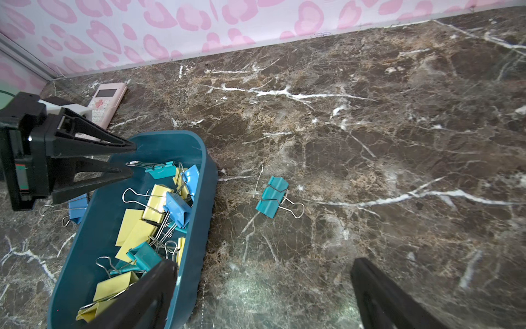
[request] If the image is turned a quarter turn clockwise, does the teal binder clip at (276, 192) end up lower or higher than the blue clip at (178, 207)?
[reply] Lower.
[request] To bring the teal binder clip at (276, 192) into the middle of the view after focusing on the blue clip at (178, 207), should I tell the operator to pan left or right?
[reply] Right.
